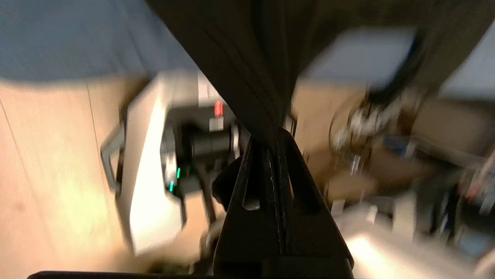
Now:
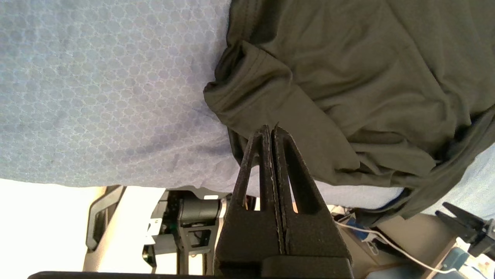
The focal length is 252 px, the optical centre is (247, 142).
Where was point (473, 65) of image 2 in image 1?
out of view
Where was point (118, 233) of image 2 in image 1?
[135, 174]
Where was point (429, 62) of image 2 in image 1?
out of view
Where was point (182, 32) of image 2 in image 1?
out of view
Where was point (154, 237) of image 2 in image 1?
[174, 180]
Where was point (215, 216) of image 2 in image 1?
[229, 148]
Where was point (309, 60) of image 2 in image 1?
out of view
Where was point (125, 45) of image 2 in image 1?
out of view
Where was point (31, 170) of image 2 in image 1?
out of view
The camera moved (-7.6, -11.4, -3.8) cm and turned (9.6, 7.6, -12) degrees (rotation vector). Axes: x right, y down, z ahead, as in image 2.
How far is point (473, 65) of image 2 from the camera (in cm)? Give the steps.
In image 1: out of view, so can't triangulate
Depth by eye ≈ 31.0 cm
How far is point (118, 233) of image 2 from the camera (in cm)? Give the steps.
In image 1: (135, 174)
Lens distortion: small
With the camera's turn undone = (135, 174) rotated by (-9.6, -7.6, 12) degrees = (79, 191)
Parallax in y = 191 − 233 = -42 px
Pixels from centre = 191 − 142 = 49 px
Depth = (focal length × move down − pixels from centre × move ahead) ÷ parallax = (252 × (-11.4) − 49 × (-3.8)) ÷ (-42) = (-2872.8 − (-186.2)) ÷ (-42) = -2686.6 ÷ (-42) = 64.0 cm
